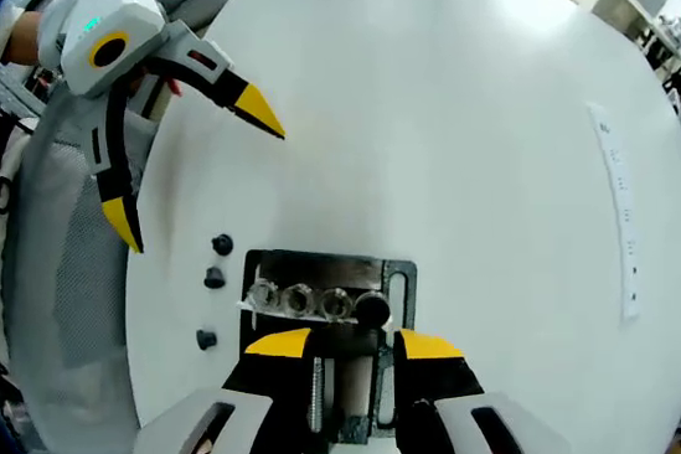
I'm about to grab the black rubber stopper at pixel (372, 310). How wide is it?
[1] 0.02 m
[2] 0.03 m
=> 1
What is the distance between the camera and the black rubber stopper at pixel (372, 310)?
[1] 0.09 m
[2] 0.14 m
=> 2
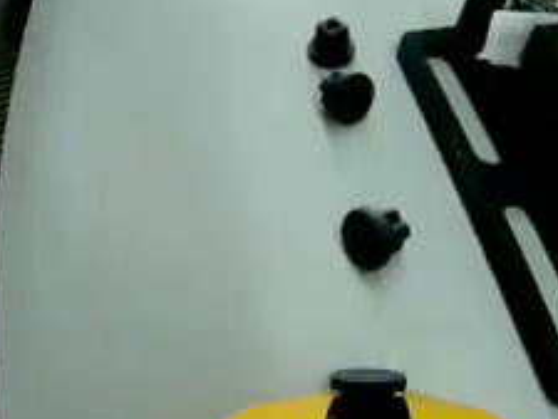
What is the distance between the camera and the black rubber stopper at pixel (373, 234)?
[1] 0.07 m
[2] 0.15 m
=> 2
